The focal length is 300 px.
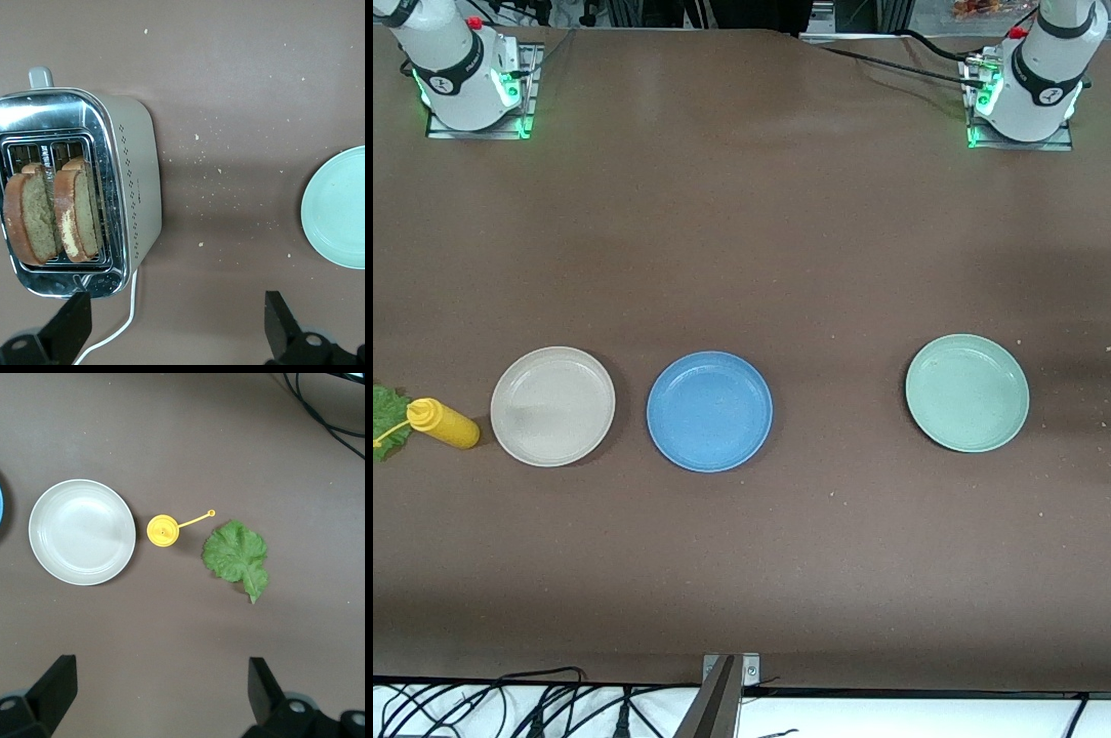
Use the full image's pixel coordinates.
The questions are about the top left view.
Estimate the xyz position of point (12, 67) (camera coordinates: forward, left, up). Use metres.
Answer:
(0.502, 0.281, 0.191)

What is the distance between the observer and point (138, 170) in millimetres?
382

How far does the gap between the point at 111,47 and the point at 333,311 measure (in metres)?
0.58

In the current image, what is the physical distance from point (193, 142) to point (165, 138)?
1.83 inches

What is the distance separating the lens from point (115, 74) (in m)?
0.47

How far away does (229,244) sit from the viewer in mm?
505

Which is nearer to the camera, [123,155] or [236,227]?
[123,155]

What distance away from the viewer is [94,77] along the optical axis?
482mm

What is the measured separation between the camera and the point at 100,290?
13.95 inches

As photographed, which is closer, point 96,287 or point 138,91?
point 96,287

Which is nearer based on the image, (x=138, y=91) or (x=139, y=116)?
(x=139, y=116)

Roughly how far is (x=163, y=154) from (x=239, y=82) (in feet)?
0.54

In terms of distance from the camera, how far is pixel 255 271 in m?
0.51

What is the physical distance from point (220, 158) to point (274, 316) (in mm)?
361

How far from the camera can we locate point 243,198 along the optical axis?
19.01 inches

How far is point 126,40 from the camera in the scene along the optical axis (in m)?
0.46

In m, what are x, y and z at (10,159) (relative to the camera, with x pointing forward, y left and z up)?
(0.335, 0.191, 0.025)
